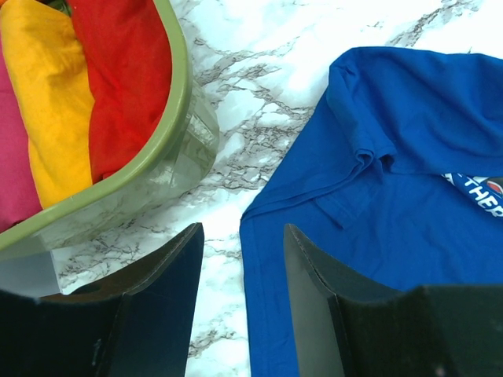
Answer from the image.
1. Which way along the image's horizontal axis does the red t-shirt at (126, 78) need to go to meet the yellow t-shirt at (47, 102)? Reply with left or right.
left
2. Where is the red t-shirt at (126, 78) relative to the pink t-shirt at (12, 173) in the image, left or right?
right
3. To get to the pink t-shirt at (12, 173), must the olive green bin at (176, 118) move right or left in the picture?
left
4. The pink t-shirt at (12, 173) stays where it is. Does the red t-shirt at (126, 78) need to move up or down in the image to get there?
down
5. Would a 20 cm advance along the gripper axis move the fingertips beyond the level of the pink t-shirt at (12, 173)?
yep
6. Okay, so there's the olive green bin at (176, 118). Is the pink t-shirt at (12, 173) closer to the camera than that, or farther?
farther
7. Would a robot that picked up the olive green bin at (176, 118) and carried it to the yellow t-shirt at (47, 102) need to move it farther from the camera or closer to the camera?
farther
